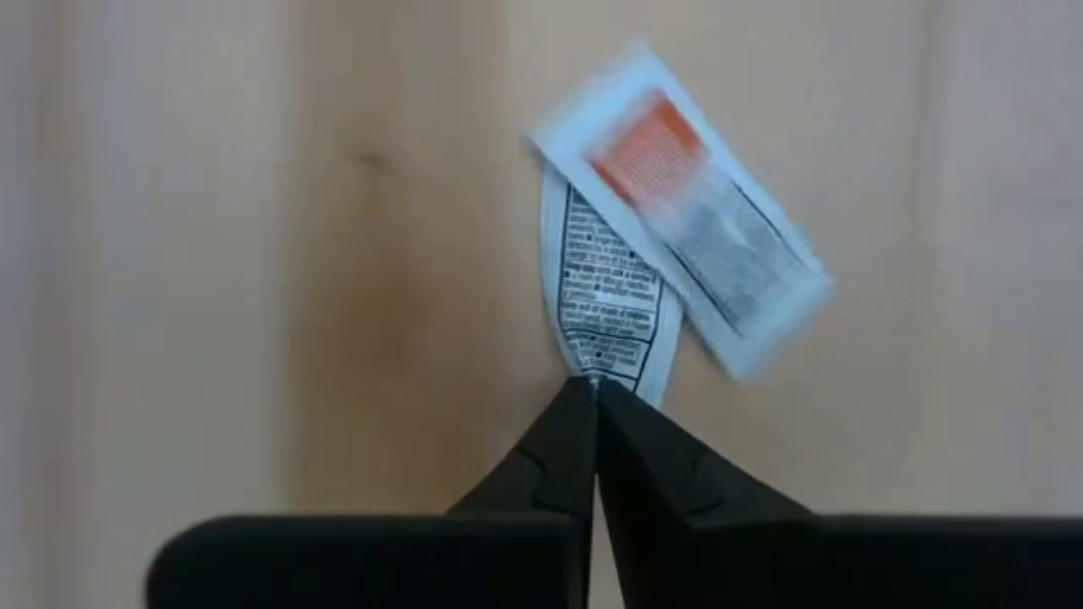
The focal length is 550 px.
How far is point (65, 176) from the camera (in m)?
0.093
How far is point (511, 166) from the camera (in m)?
0.104
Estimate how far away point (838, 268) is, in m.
0.116
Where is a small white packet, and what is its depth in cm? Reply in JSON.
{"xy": [630, 141], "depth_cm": 10.8}
